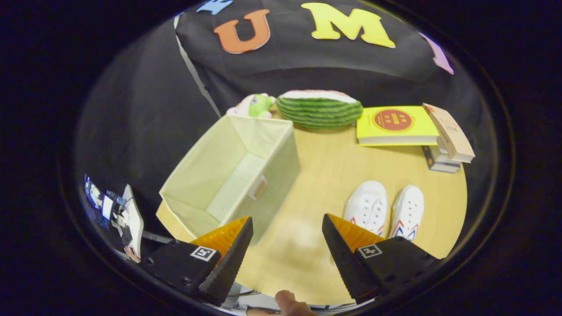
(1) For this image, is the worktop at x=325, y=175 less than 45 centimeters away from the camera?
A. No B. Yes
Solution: B
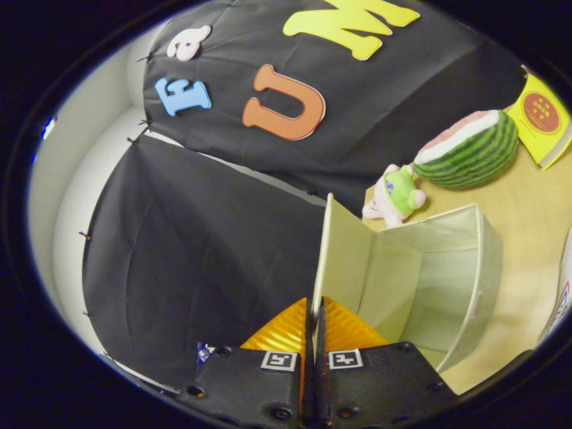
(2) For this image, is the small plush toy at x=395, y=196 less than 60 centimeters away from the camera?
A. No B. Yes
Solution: B
